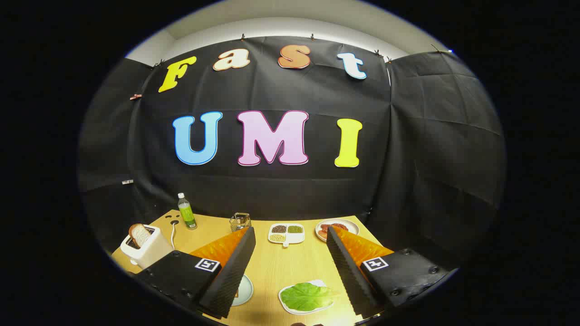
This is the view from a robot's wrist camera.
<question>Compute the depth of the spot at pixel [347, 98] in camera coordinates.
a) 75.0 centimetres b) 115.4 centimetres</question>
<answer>a</answer>
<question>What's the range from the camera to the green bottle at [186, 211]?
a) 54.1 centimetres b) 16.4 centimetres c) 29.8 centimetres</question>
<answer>a</answer>
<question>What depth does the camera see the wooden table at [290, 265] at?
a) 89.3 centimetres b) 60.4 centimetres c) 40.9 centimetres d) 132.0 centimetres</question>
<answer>c</answer>
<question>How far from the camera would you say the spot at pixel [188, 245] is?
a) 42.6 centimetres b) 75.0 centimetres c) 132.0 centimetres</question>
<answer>a</answer>
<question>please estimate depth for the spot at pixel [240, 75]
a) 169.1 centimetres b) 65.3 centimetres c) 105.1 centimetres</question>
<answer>b</answer>
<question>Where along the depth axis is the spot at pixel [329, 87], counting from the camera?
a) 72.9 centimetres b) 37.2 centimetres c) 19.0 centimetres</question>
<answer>a</answer>
